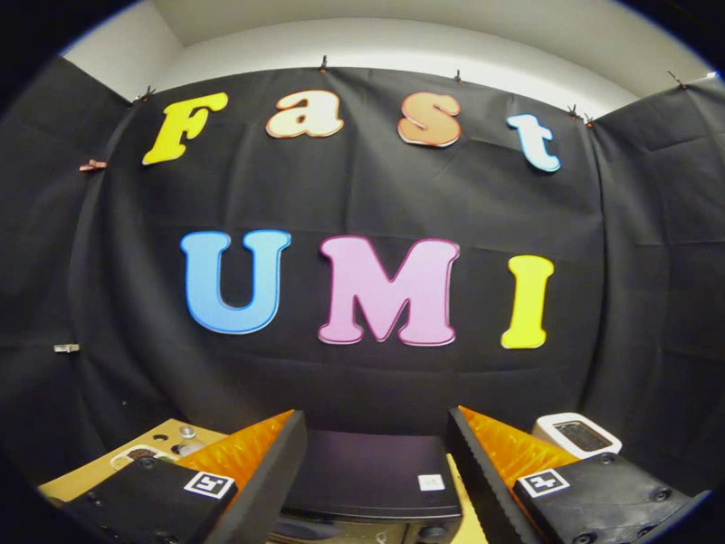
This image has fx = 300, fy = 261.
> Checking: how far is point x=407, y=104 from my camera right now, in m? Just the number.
0.856
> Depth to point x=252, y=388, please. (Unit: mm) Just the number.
703
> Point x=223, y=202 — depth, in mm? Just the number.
774
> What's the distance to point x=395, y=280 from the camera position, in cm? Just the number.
74.2
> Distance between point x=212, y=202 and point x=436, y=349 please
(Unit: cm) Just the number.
78.7
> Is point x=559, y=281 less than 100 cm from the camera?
Yes
